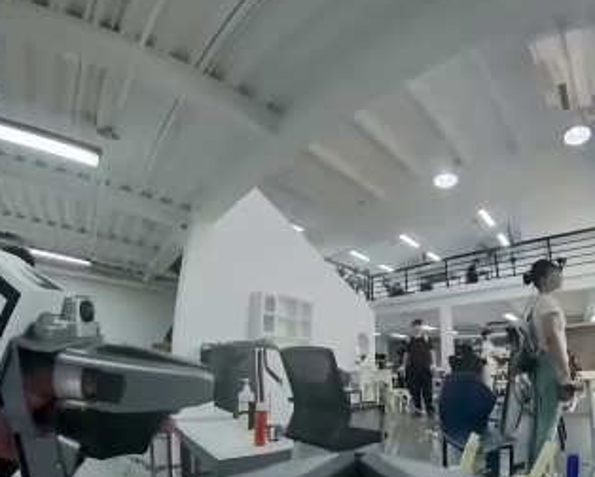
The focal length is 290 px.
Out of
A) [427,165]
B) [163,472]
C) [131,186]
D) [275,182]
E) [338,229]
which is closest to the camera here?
[163,472]

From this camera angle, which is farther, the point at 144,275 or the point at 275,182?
the point at 275,182

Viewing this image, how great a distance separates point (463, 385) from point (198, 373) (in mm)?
2013

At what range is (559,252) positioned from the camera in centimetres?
443.5

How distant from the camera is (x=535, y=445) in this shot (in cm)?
106.8

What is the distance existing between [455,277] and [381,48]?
21.326 ft

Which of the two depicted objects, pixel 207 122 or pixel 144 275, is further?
pixel 144 275

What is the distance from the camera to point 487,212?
6257 mm

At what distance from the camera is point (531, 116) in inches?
179.54

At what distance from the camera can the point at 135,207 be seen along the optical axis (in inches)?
124.63

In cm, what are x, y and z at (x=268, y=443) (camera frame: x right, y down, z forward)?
(-19.1, 99.2, 118.9)

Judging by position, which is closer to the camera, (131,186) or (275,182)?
(131,186)

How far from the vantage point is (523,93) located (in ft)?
13.853

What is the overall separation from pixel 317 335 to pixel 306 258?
136.3 cm

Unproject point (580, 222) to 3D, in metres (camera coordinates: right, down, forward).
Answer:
(5.714, -0.725, 4.245)

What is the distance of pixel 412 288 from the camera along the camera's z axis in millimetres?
7486

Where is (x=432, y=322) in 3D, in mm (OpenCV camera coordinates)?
(3445, 2073, 6500)

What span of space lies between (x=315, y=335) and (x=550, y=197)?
5.949 metres

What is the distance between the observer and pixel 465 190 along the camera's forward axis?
22.188ft

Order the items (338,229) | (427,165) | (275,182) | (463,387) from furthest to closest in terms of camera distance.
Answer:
(338,229) → (275,182) → (427,165) → (463,387)

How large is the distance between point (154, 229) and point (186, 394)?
4372mm

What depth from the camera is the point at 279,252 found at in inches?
183.40

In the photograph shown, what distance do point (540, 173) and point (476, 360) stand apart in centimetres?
520.4
